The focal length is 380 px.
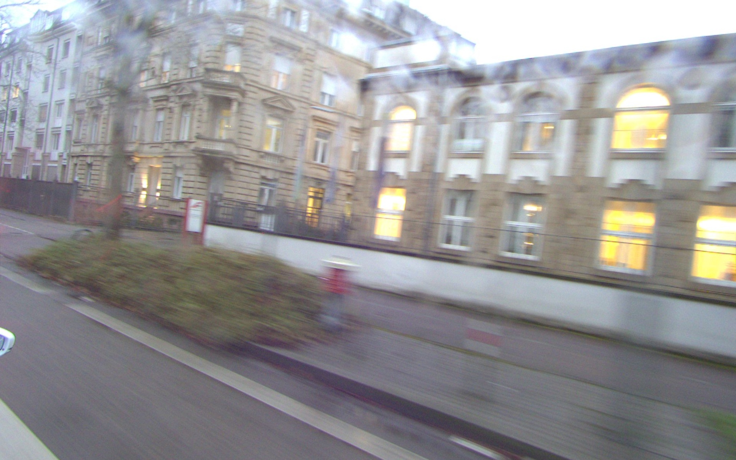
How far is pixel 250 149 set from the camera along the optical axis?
77.3 feet

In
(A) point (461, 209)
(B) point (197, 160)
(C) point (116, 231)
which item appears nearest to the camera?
(C) point (116, 231)

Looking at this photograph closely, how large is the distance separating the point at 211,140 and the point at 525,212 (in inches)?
705

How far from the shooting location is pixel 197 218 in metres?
14.9

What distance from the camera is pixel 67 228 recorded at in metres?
16.7

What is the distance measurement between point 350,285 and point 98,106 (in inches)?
1357

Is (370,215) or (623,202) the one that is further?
(370,215)

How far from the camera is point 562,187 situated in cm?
1290

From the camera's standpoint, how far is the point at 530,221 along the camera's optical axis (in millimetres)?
14051

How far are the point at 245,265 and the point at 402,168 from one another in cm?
1117

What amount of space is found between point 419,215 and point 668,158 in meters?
12.3

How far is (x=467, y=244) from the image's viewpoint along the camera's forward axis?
1496 cm

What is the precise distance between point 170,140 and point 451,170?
19561 mm

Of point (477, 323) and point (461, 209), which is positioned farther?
point (461, 209)

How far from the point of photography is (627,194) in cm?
1188

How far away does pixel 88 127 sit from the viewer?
103ft

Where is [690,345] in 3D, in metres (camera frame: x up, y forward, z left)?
(-1.69, 6.34, -5.38)

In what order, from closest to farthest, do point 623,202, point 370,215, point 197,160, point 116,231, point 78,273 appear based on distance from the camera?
point 78,273
point 116,231
point 623,202
point 370,215
point 197,160

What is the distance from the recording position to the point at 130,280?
659cm

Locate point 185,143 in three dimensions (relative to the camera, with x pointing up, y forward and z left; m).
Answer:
(5.94, 24.05, 11.72)

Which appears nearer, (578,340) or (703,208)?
(578,340)

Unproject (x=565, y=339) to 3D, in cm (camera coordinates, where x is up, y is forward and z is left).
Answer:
(-168, 665, -345)

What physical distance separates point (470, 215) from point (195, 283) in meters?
11.3
